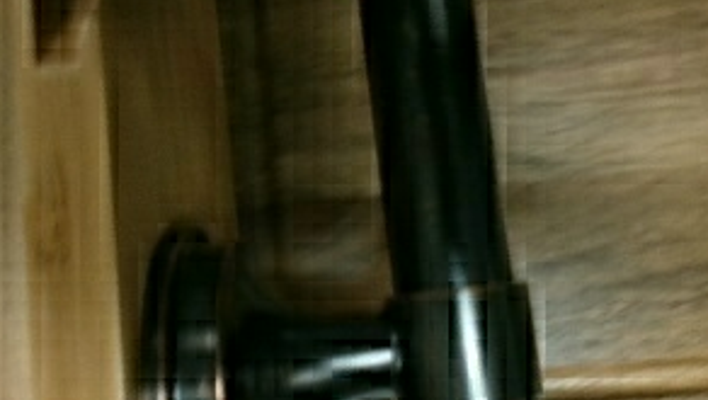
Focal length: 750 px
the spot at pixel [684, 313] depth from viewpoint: 197 millimetres
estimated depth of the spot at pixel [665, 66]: 203 millimetres
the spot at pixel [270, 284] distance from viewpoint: 200 millimetres
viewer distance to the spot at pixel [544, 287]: 198 millimetres
